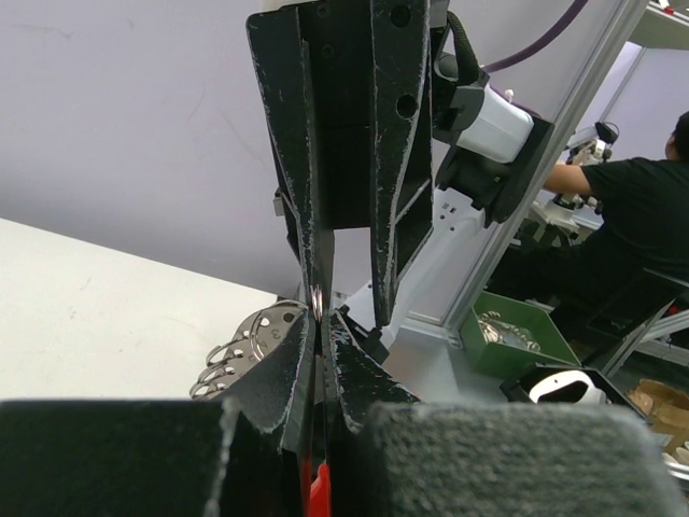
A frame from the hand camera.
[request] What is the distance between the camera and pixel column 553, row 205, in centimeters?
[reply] 207.2 cm
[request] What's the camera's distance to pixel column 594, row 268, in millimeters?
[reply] 1829 mm
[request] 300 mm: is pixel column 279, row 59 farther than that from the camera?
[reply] No
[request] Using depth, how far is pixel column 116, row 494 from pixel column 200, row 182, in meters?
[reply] 0.784 m
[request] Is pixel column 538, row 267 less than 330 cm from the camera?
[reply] Yes
